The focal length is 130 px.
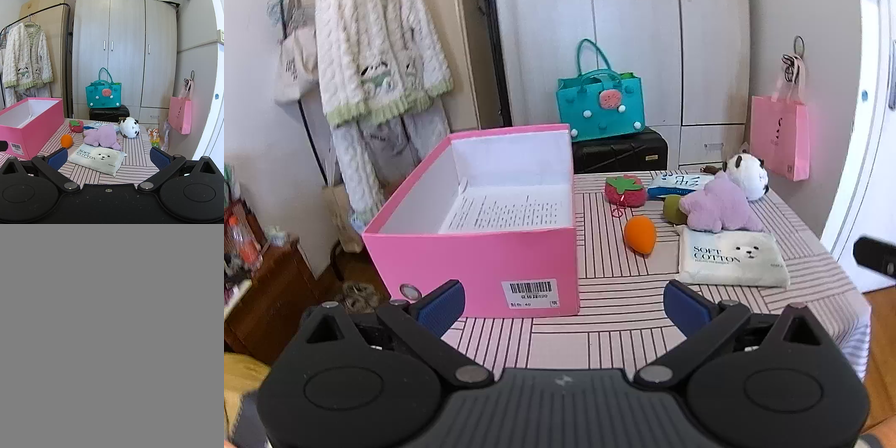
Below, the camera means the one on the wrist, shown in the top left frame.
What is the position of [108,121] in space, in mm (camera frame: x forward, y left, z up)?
(1069, 25, -78)

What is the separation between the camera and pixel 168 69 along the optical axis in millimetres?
1129

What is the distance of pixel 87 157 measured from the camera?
0.312 meters

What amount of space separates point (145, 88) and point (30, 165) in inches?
47.91

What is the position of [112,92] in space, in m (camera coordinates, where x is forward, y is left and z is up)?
(1.036, -0.001, 0.161)

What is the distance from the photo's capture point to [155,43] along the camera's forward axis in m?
1.044

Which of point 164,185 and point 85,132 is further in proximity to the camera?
point 85,132

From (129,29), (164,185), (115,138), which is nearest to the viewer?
(164,185)

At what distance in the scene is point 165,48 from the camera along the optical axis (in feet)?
3.470

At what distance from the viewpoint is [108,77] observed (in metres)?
1.165

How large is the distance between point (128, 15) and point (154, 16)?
0.256 m

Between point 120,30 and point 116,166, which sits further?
point 120,30

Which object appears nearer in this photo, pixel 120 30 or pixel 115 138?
pixel 115 138

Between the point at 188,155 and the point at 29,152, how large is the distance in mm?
972

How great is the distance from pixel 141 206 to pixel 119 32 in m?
1.245

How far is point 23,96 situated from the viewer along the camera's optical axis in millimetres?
1291

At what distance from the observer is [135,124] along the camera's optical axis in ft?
1.412

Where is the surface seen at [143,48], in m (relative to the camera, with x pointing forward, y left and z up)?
(1.065, -0.295, 0.595)

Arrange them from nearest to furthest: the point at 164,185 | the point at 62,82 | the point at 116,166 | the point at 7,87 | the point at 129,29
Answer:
1. the point at 164,185
2. the point at 116,166
3. the point at 7,87
4. the point at 129,29
5. the point at 62,82

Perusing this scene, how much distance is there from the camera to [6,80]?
0.713 meters

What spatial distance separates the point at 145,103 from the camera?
49.39 inches

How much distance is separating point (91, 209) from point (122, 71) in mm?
1185

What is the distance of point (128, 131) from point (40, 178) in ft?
1.258
